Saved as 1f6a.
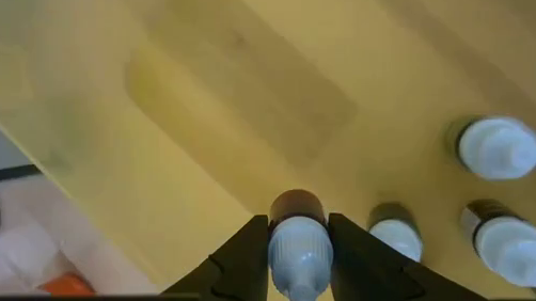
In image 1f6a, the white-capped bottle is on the right.
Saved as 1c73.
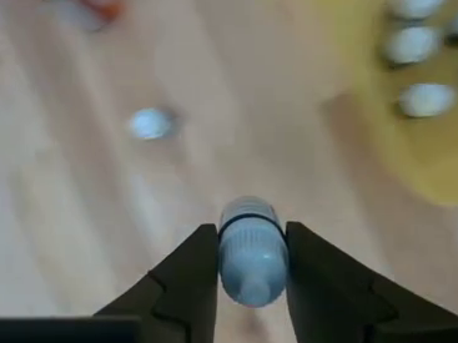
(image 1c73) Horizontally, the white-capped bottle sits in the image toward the left.
